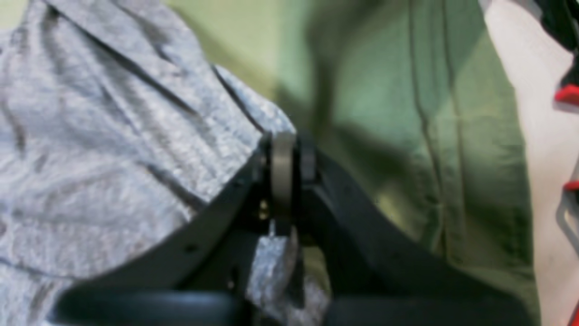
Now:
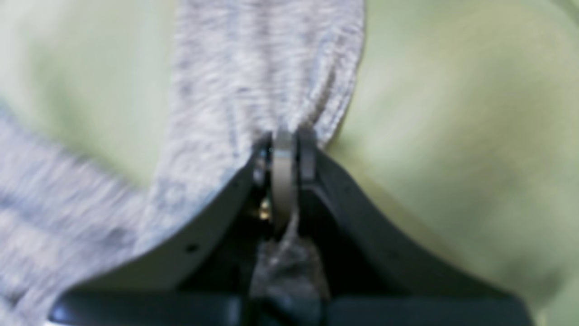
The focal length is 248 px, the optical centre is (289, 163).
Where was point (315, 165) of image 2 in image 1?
on the gripper
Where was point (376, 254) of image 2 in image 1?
on the gripper
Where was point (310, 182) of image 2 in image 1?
on the gripper
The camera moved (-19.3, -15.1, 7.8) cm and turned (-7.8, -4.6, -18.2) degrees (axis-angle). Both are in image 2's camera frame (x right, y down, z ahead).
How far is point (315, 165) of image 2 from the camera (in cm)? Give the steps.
Same point in image 1: it moves with the camera, so can't triangulate
Depth by eye ~ 9.1 cm
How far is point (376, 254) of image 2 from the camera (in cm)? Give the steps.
Same point in image 1: it moves with the camera, so can't triangulate
Depth by eye ~ 5.7 cm
